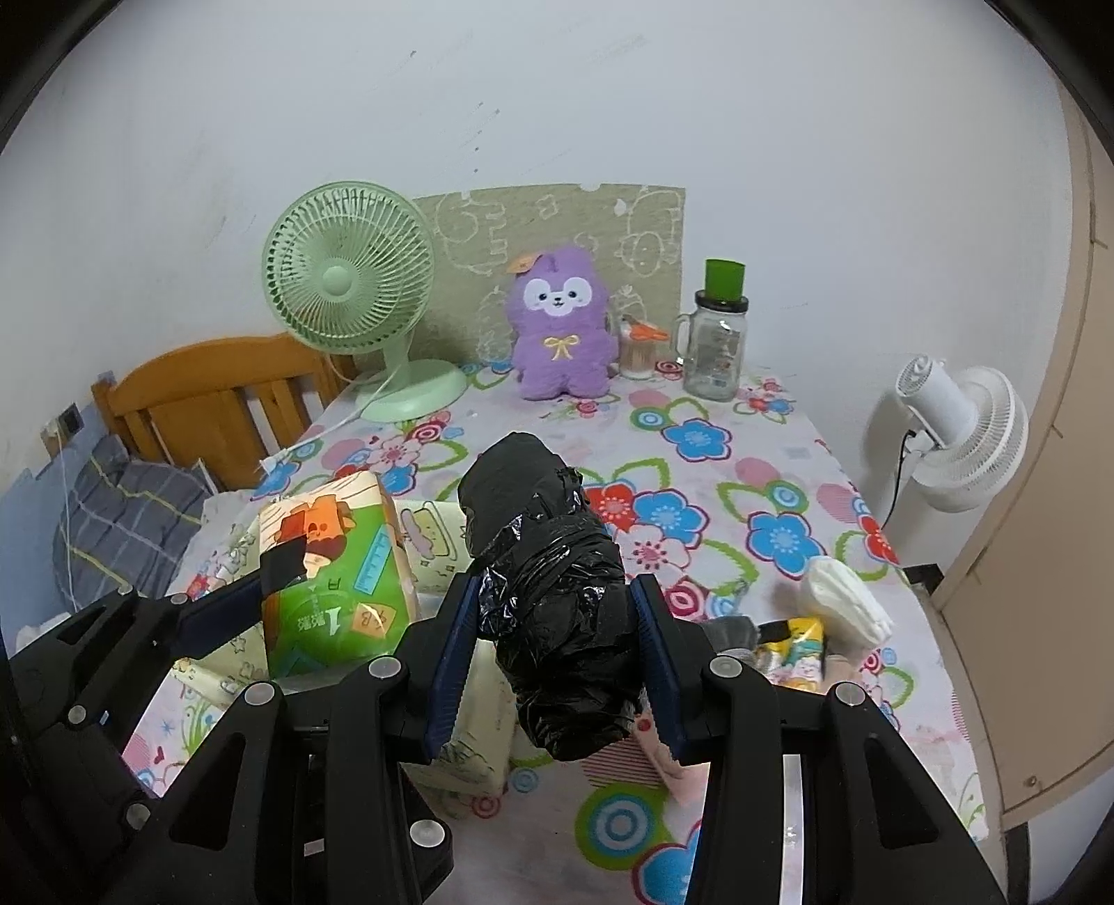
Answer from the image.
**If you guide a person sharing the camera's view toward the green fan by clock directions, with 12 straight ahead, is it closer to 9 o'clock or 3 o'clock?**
9 o'clock

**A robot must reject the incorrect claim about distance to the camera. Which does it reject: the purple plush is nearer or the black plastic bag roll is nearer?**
The purple plush is nearer

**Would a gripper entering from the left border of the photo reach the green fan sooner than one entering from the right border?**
Yes

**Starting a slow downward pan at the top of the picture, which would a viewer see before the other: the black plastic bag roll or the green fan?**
The green fan

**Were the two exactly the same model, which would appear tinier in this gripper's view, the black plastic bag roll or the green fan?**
The green fan

